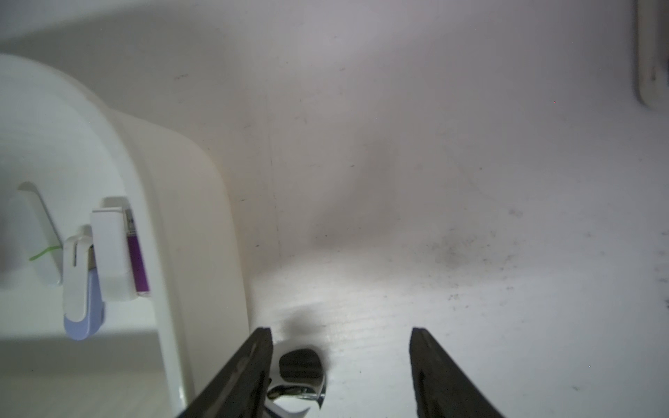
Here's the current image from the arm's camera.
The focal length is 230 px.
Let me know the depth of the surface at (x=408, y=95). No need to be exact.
12 cm from the camera.
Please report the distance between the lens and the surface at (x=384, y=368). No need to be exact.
Close to 13 cm.
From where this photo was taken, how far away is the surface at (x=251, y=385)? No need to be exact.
I'd estimate 8 cm.
